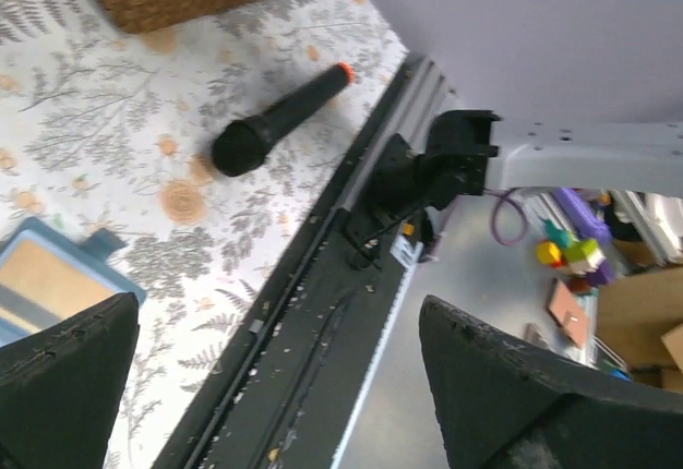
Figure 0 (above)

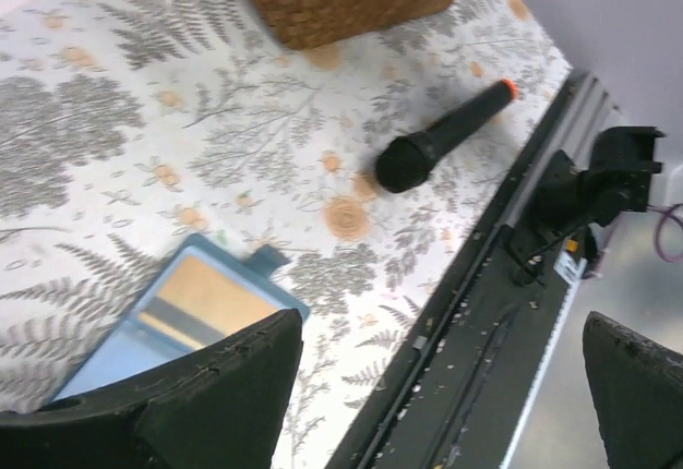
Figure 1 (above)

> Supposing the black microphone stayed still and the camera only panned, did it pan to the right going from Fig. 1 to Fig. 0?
yes
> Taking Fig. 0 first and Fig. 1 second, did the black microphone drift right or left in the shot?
right
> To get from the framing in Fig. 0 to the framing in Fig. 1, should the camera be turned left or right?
left
